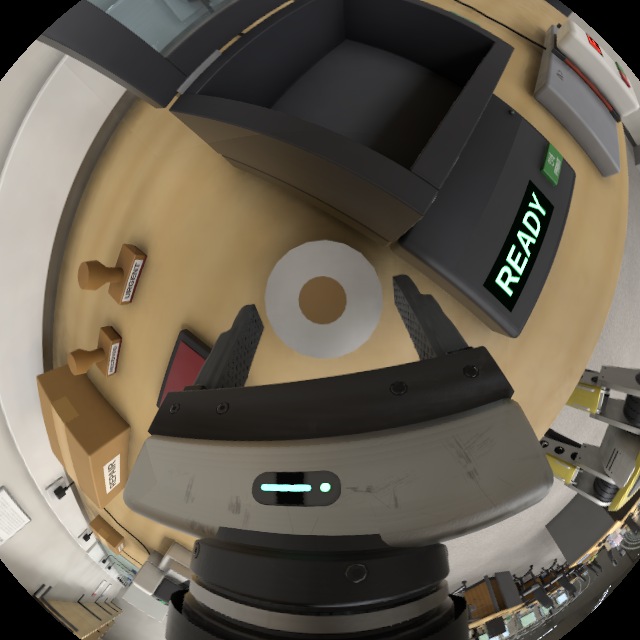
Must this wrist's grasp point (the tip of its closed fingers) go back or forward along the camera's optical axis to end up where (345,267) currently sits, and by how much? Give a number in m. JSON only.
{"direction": "back", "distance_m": 0.018}

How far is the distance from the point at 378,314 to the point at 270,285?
0.215ft

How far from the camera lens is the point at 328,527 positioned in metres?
0.032

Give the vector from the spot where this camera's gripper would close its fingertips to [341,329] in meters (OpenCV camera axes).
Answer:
(0.010, 0.016, -0.013)

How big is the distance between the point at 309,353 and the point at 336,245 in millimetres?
66

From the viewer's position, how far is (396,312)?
7.41 inches

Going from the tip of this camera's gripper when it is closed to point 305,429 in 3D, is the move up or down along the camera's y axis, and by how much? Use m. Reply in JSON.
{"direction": "down", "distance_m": 0.037}

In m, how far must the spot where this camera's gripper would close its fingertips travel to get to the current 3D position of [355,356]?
0.067

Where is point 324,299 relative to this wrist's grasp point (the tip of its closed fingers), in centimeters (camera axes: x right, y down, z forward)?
(0.0, -0.1, -1.5)

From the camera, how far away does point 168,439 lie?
0.056 m

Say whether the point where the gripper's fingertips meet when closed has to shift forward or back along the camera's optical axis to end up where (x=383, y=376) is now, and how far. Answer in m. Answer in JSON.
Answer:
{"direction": "back", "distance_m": 0.090}

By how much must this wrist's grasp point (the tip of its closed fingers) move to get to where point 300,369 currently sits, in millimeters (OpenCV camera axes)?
(-20, 54, 52)

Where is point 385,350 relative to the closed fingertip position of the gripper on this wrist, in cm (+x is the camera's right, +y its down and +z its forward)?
(5.2, 3.6, 4.1)

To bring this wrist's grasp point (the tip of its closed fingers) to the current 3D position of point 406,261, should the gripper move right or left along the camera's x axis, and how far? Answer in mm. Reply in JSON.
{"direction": "right", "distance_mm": 64}

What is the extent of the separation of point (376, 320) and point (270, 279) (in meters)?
0.067

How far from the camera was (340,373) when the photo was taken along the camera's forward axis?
0.201 metres

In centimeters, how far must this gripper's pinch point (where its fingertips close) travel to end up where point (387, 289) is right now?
6.3

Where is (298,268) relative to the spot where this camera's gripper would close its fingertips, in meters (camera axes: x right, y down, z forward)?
(-0.015, -0.019, -0.015)

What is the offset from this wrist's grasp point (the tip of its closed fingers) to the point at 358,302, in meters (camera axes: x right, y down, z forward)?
(0.019, 0.001, -0.016)

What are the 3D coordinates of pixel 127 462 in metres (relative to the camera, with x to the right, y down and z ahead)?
(-0.335, 0.248, 0.270)
